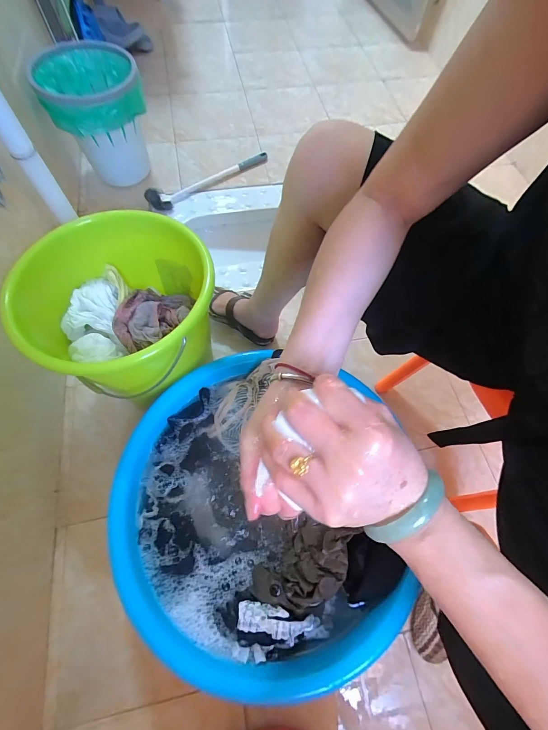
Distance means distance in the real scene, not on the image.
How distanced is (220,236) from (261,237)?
0.462 feet

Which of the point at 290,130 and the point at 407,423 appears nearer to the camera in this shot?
the point at 407,423

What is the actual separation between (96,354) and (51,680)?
55.4 centimetres

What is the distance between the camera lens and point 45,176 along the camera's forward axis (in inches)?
26.81

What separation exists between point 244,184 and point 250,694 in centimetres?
123.1

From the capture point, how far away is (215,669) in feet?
1.34

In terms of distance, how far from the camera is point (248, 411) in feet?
1.85

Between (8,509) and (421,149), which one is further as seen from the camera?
(8,509)

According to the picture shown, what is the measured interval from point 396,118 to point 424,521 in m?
1.53

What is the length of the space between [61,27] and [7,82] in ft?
1.44

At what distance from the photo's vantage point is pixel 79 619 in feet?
1.82

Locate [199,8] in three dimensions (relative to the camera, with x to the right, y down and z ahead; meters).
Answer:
(-0.362, -1.729, 1.494)

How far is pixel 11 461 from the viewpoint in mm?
520

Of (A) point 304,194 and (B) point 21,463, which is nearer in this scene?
(A) point 304,194

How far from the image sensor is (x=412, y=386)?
0.77 m

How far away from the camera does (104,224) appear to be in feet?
1.79

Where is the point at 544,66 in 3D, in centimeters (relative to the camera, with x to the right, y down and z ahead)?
(16.0, -17.7, 18.3)

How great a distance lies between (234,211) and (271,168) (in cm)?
22.8

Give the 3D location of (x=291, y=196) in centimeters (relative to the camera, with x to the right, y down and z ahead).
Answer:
(2.3, -22.5, 41.0)

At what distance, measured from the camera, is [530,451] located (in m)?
0.36

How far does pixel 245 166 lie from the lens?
3.494ft

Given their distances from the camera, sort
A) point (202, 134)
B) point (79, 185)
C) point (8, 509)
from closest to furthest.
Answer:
point (8, 509), point (79, 185), point (202, 134)

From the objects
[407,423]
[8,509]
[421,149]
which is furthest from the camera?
[407,423]
